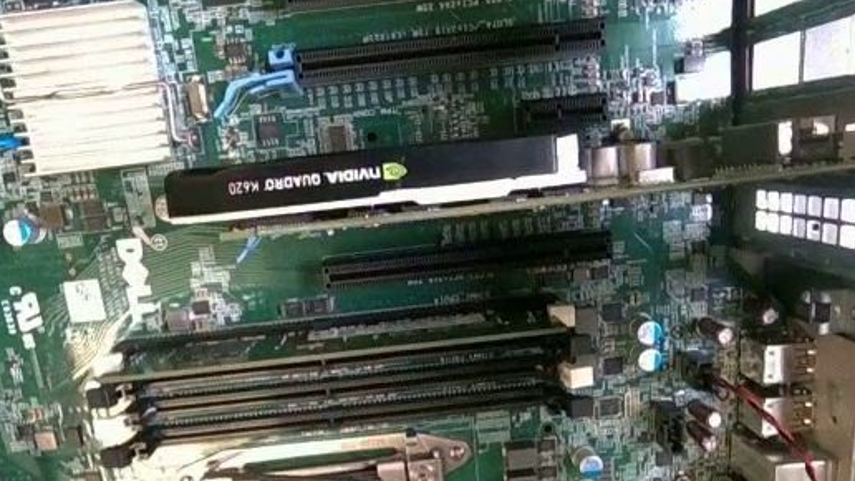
Am I right that the black NVIDIA Quadro graphics card is wider than 3 cm? no
How long is the black NVIDIA Quadro graphics card physically in centimetres? Just the number. 9
